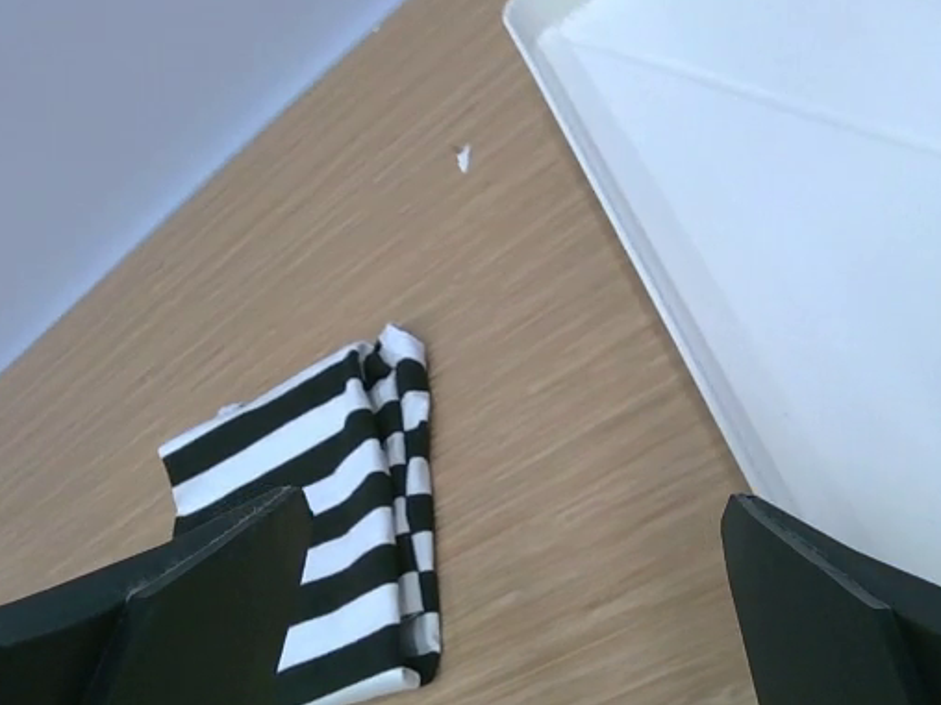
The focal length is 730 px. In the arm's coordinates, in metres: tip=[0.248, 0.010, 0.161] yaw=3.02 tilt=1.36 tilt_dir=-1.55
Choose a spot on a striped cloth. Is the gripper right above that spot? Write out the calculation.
Striped cloth: at (341, 432)
Spot straight below the gripper: (740, 623)
Offset right in the picture ~ -0.186 m
Offset up in the picture ~ 0.111 m
Picture right, in the arm's axes = (cos(yaw), sin(yaw)) = (cos(3.02), sin(3.02)) = (-0.993, 0.121)
Picture up, in the arm's axes = (-sin(yaw), cos(yaw)) = (-0.121, -0.993)
Move = offset right * picture right + offset up * picture up = -0.186 * (-0.993, 0.121) + 0.111 * (-0.121, -0.993) = (0.171, -0.133) m
Target = tip + move = (0.248, 0.010) + (0.171, -0.133) = (0.419, -0.123) m
Length of the move = sqrt(0.171**2 + (-0.133)**2) = 0.217 m
Lined up (within 0.02 m)? 0.217 >= 0.02, so no
